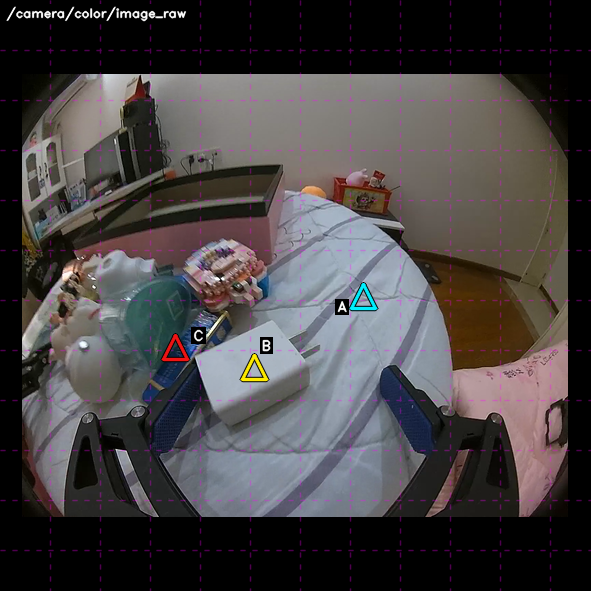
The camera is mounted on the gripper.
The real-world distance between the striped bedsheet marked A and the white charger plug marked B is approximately 10.0cm.
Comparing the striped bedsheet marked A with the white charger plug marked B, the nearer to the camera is the white charger plug.
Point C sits 11.1cm from the camera.
